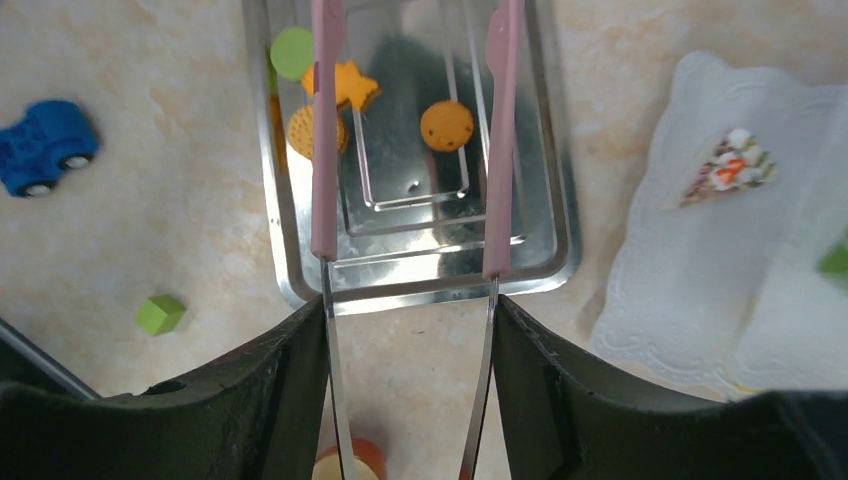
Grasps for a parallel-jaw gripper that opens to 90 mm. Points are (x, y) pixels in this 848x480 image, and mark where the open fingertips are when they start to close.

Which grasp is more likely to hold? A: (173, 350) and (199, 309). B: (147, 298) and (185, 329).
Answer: B

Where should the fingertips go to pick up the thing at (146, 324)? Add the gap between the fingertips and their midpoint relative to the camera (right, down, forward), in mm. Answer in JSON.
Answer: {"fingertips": [[149, 347], [186, 282]], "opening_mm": 71, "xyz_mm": [-235, 66, 393]}

